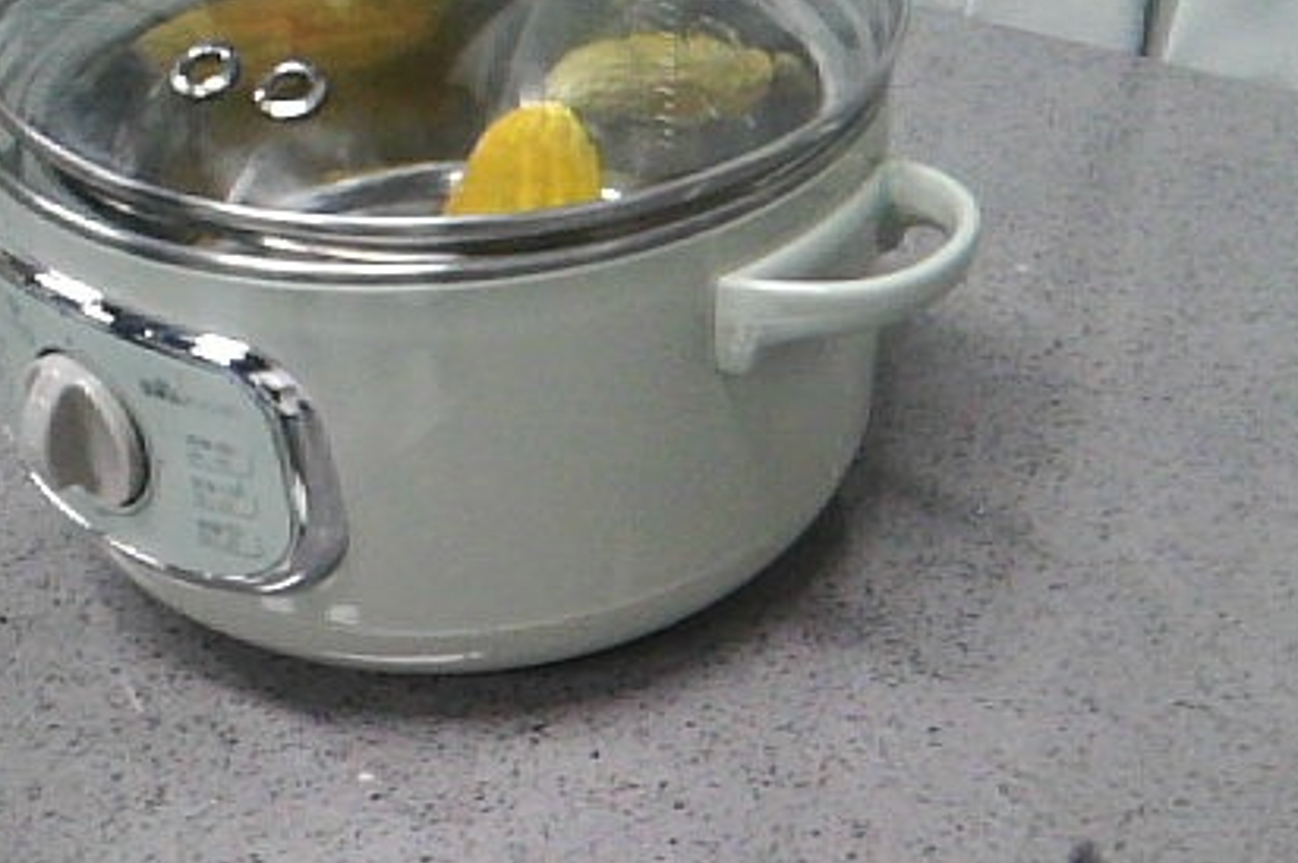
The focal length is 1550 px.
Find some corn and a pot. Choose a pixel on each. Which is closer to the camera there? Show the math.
Corn: pixel (534, 162), depth ≈ 45.6 cm
Pot: pixel (442, 291), depth ≈ 32.2 cm
Depths: 32.2 < 45.6
Answer: pot
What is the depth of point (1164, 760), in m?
0.394
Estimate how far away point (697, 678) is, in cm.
42.0
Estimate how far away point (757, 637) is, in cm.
43.1
